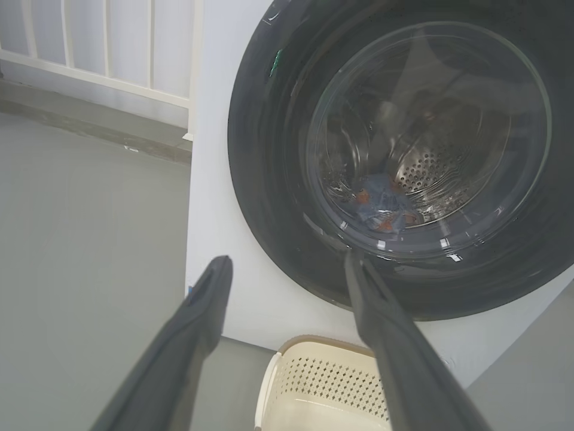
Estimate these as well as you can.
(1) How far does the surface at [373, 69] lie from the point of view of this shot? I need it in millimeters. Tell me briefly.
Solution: Looks like 350 millimetres.
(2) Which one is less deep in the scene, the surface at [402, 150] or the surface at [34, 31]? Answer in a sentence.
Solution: The nearer one is the surface at [402, 150].
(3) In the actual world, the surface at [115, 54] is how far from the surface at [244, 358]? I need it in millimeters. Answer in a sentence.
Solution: They're about 1250 millimetres apart.
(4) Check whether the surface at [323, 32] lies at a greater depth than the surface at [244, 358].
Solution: nope
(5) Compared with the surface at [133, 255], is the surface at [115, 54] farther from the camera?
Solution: yep
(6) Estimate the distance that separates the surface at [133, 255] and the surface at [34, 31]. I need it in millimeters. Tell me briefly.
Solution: Best guess: 1100 millimetres.
